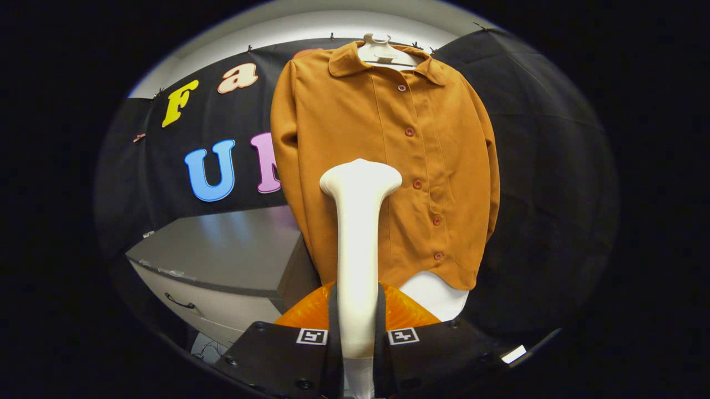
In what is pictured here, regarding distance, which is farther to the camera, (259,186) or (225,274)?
(259,186)

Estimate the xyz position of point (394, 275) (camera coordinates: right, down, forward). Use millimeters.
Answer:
(68, 151, 318)

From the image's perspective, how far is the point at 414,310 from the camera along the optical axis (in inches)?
3.53

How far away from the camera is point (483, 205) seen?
31.3 cm

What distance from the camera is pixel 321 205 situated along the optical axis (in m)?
0.271

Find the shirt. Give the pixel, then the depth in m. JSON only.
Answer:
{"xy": [392, 132], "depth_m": 0.270}

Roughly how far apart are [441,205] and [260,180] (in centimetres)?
74.5

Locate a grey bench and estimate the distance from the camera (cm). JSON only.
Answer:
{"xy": [222, 250], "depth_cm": 23.0}

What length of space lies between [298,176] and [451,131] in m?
0.297

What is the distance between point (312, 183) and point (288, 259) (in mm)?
131

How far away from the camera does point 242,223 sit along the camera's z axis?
334 millimetres

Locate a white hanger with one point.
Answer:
(383, 53)

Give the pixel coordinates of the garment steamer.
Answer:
(359, 243)

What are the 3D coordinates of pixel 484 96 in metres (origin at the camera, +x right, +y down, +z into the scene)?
(0.587, -0.594, 0.528)

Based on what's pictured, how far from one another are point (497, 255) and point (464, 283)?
1.496ft

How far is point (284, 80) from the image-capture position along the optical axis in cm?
24.1

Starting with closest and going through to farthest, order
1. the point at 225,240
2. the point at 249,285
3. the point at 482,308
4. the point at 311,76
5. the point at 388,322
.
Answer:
the point at 388,322
the point at 249,285
the point at 311,76
the point at 225,240
the point at 482,308

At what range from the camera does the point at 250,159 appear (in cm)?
68.8

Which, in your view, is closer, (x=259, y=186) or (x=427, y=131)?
(x=427, y=131)

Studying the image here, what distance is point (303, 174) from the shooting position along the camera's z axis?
10.42 inches

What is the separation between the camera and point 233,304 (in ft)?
0.520
